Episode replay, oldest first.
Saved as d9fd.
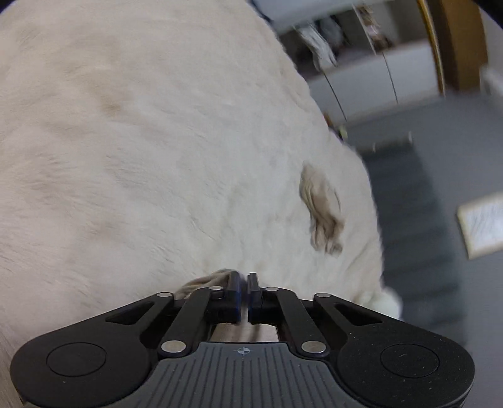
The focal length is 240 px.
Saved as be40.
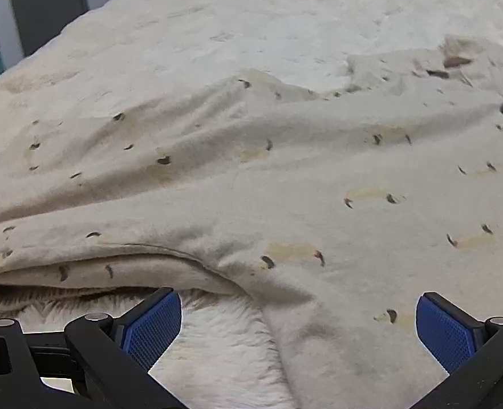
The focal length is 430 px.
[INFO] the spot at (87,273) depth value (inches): 8.9
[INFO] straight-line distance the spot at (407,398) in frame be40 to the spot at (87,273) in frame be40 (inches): 6.9
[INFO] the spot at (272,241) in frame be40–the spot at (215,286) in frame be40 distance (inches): 1.5
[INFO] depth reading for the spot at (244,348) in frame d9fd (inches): 2.5
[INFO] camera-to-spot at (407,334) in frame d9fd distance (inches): 2.4
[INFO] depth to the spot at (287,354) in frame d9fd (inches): 2.3
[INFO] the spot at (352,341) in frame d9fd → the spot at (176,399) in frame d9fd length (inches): 2.1
